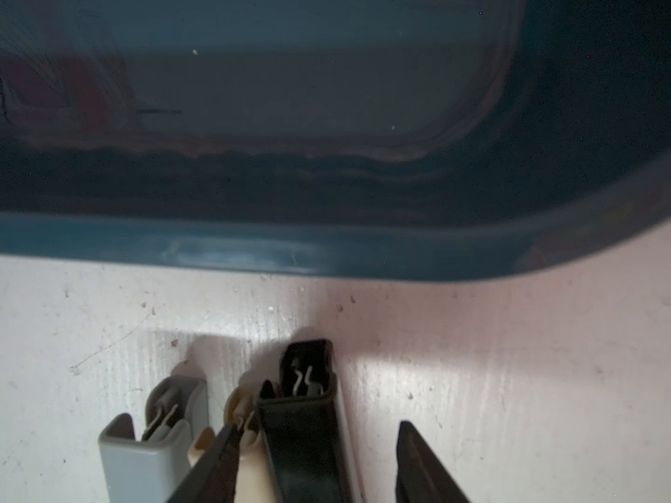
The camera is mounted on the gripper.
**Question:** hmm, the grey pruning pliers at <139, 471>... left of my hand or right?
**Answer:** Left.

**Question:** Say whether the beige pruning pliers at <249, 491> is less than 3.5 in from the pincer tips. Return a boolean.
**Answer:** True

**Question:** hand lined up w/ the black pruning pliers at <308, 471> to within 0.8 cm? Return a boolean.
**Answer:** False

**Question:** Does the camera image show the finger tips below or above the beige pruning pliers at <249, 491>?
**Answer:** Above.

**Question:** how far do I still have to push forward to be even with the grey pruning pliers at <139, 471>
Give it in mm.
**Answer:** ~6 mm.

